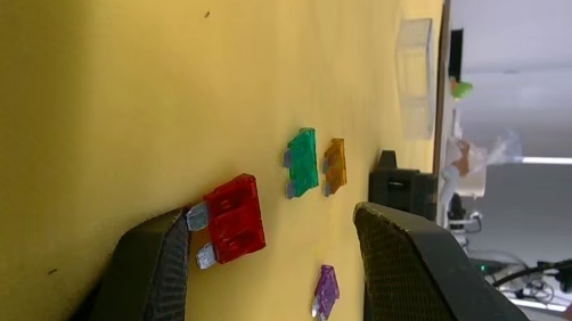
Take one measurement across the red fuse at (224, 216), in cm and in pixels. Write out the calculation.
Actual size: about 1.7 cm
Opposite edges: (217, 188), (236, 257)
Size in pixels = sqrt((236 - 217)^2 + (257 - 188)^2) = 72 px
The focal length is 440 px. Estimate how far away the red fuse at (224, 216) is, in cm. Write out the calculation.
Depth = focal length * actual size / size in pixels = 440 * 1.7 / 72 = 10.4 cm
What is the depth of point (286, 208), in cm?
13.9
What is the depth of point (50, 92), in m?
0.06
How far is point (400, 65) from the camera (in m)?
0.32
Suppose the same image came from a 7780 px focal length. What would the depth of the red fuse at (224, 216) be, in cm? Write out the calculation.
Depth = focal length * actual size / size in pixels = 7780 * 1.7 / 72 = 183.7 cm
